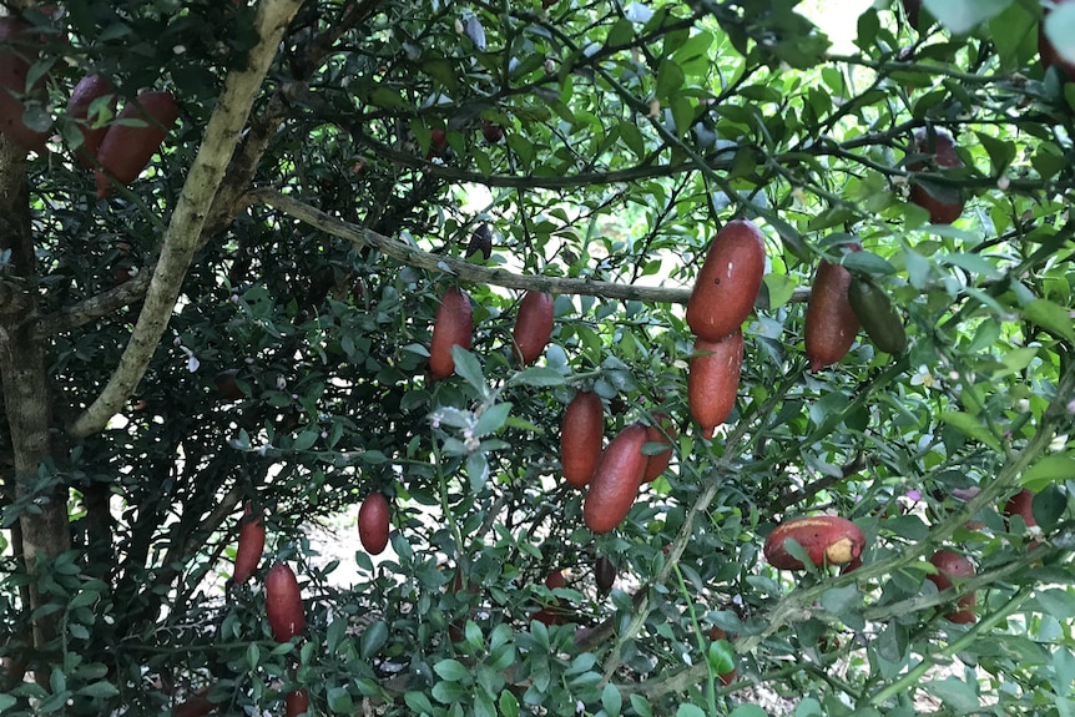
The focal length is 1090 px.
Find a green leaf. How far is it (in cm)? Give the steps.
Location: (970, 428)
Edge pixels: (942, 413), (999, 445)
Size in the image = sqrt((999 - 942)^2 + (445 - 413)^2) = 65 px
Actual size: about 3.4 cm
Depth = focal length * actual size / size in the image = 1090 * 3.4 / 65 = 57.0 cm
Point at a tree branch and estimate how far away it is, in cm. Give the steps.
Location: (467, 269)
Edge pixels: (247, 200), (801, 299)
Size in the image = sqrt((801 - 247)^2 + (299 - 200)^2) = 563 px
Actual size: about 37.2 cm
Depth = focal length * actual size / size in the image = 1090 * 37.2 / 563 = 72.0 cm
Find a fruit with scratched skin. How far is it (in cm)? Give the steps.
Location: (829, 316)
Edge pixels: (821, 369), (848, 245)
Size in the image = sqrt((848 - 821)^2 + (369 - 245)^2) = 127 px
Actual size: about 7.0 cm
Depth = focal length * actual size / size in the image = 1090 * 7.0 / 127 = 60.1 cm
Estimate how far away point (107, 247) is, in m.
0.93
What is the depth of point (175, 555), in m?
0.95
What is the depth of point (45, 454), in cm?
85.3
